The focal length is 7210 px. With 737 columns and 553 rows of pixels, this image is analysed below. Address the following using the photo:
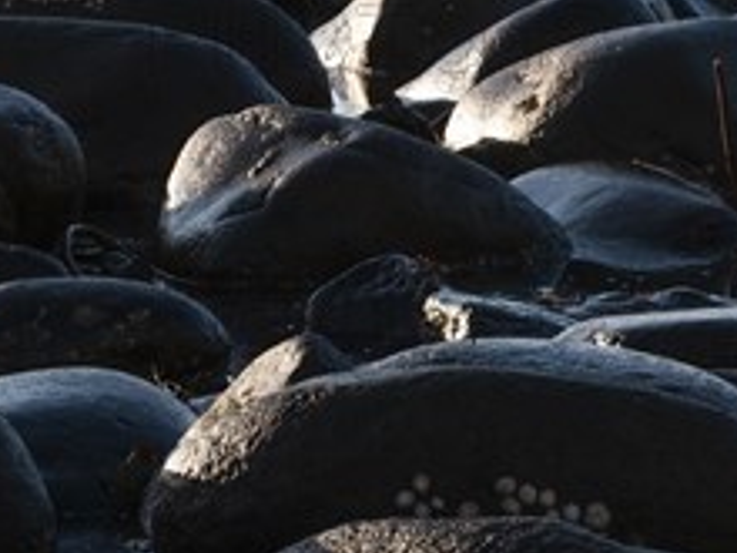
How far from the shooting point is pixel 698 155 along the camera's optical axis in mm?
18739

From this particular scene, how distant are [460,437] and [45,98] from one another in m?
8.09

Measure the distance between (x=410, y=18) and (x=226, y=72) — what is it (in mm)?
2806

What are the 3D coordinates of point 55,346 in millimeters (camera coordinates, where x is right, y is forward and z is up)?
(-664, 15293, -149)

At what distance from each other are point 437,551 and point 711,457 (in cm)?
112

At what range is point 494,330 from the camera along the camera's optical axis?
1579 cm

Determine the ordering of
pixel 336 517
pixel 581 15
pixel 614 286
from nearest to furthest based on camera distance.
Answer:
pixel 336 517 < pixel 614 286 < pixel 581 15

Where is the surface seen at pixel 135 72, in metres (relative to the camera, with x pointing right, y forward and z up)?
(-0.64, 19.83, 0.56)

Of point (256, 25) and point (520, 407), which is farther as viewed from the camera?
point (256, 25)

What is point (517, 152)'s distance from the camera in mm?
19131

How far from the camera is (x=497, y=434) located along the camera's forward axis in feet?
38.8

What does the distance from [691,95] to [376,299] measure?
8.51 feet

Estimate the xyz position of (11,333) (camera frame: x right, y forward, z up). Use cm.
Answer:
(-76, 1530, -12)

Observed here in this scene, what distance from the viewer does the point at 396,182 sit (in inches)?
679

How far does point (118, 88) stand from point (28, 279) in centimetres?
381

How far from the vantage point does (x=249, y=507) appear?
1188 centimetres

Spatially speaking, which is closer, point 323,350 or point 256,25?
point 323,350

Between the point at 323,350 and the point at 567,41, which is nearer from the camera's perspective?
the point at 323,350

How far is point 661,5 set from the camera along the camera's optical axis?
22.3 meters

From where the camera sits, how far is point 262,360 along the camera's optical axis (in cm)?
1361

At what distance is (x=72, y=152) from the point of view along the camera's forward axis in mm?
18208

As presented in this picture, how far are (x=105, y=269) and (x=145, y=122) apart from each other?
185cm

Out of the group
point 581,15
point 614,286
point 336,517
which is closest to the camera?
point 336,517
